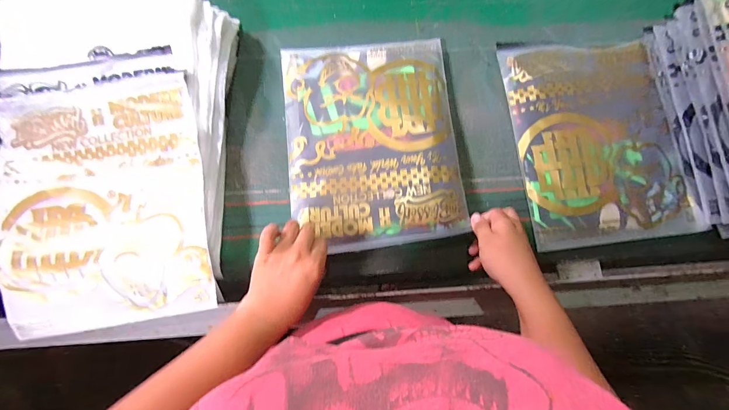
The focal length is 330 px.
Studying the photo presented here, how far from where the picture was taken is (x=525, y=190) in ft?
1.592

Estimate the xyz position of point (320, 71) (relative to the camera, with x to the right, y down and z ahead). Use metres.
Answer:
(-0.066, -0.200, 0.501)

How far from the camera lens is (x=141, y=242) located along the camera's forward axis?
16.07 inches

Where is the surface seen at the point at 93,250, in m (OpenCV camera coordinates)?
(-0.330, 0.055, 0.408)

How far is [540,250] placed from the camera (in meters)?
0.470

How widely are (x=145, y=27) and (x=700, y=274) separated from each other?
2.652 ft

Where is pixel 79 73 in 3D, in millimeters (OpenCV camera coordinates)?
(-391, -180, 459)

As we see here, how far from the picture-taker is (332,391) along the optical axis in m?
0.196

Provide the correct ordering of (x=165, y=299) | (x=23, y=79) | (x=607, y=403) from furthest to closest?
(x=23, y=79)
(x=165, y=299)
(x=607, y=403)

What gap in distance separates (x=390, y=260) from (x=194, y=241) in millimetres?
250

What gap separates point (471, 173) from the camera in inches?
19.52

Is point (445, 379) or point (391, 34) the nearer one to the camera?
point (445, 379)

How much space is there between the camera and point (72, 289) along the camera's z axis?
40.5 cm

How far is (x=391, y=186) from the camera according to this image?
449 millimetres

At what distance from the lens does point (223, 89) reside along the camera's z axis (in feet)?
1.542

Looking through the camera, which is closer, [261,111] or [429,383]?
[429,383]

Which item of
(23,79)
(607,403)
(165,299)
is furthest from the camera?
(23,79)

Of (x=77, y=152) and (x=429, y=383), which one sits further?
(x=77, y=152)

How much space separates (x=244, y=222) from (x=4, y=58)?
1.288 feet

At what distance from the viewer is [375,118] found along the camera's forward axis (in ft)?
1.568

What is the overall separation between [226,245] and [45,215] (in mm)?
219

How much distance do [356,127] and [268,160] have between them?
0.448 ft

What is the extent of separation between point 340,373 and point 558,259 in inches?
15.68
